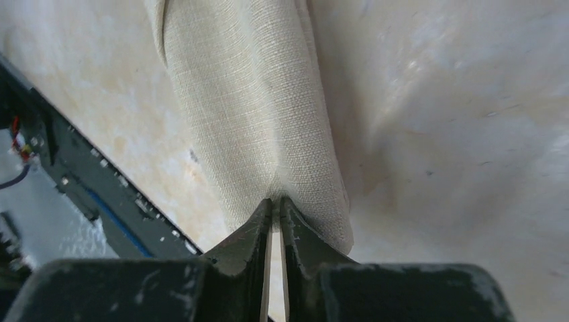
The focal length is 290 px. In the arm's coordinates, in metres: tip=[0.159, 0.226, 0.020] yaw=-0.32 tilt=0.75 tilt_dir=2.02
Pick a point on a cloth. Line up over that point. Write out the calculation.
Cloth: pixel (235, 48)
Spot straight below the gripper: (288, 194)
Gap right in the picture ≈ -0.031 m
Gap up in the picture ≈ 0.074 m
Picture right, in the arm's axes = (cos(yaw), sin(yaw)) = (cos(-0.32), sin(-0.32)) = (0.949, -0.315)
Picture up, in the arm's axes = (-sin(yaw), cos(yaw)) = (0.315, 0.949)
Move = gap right · picture right + gap up · picture up = -0.031 · (0.949, -0.315) + 0.074 · (0.315, 0.949) = (-0.006, 0.080) m
Goal = tip + move = (0.159, 0.226) + (-0.006, 0.080) = (0.153, 0.306) m
Distance to move = √((-0.006)² + 0.080²) = 0.080 m
Lined up to begin with (within 0.02 m)? 0.080 ≥ 0.02, so no
